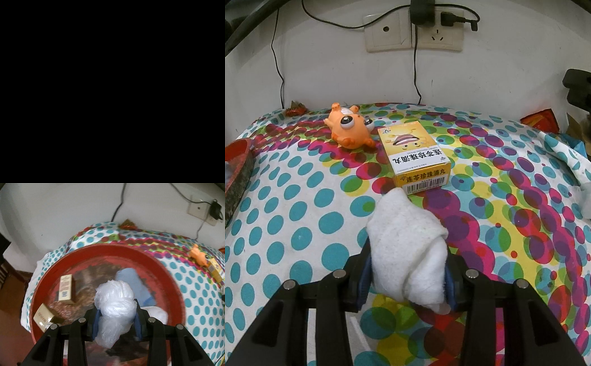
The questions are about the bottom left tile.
farther from camera (the point at (134, 202) vs the red tray @ (171, 280)) ... the point at (134, 202)
the point at (91, 286) distance from viewpoint ... 22.0 cm
proximity winner the point at (105, 349) vs the point at (173, 283) ... the point at (105, 349)
